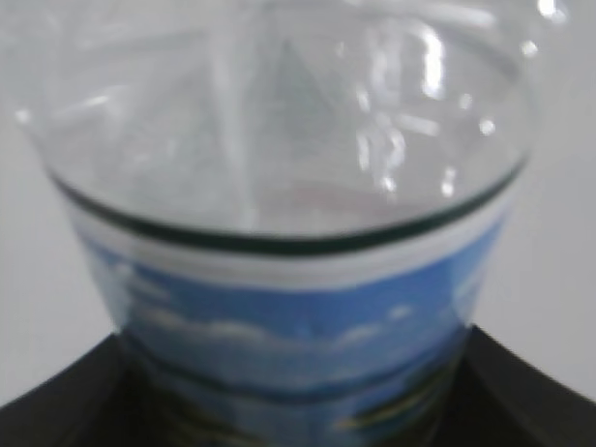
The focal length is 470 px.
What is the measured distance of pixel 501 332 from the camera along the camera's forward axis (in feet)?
1.068

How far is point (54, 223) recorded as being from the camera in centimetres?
38.3

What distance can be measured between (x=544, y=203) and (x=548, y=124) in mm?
55

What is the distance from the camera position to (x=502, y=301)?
326mm

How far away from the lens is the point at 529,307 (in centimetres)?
32.5

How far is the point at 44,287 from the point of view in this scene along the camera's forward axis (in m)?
0.382

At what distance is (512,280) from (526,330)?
0.113 ft

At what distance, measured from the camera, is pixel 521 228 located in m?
0.327

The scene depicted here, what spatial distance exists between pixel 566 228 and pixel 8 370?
1.407 ft

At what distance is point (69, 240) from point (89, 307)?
56 millimetres

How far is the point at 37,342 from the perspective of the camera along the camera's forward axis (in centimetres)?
38.1

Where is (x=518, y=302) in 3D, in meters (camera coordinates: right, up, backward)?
(0.148, -0.053, -0.325)

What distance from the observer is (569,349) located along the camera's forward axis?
31.9cm

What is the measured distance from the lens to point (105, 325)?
1.246 feet

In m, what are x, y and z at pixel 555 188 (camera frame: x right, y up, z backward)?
(0.177, 0.024, -0.329)

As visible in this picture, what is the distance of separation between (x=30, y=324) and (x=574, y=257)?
405 mm

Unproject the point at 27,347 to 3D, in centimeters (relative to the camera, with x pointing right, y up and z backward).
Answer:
(-21.4, -9.8, -38.1)

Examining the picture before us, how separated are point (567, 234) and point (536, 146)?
6.4 cm
